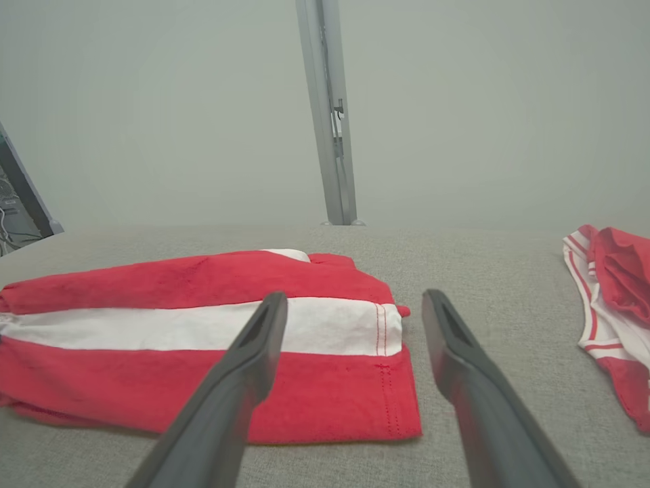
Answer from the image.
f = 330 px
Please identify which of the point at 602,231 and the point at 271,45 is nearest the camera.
the point at 602,231

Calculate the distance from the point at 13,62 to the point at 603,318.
130 cm

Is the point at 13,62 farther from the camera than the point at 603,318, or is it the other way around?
the point at 13,62

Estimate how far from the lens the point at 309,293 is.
23 cm

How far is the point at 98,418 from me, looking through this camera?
20 cm

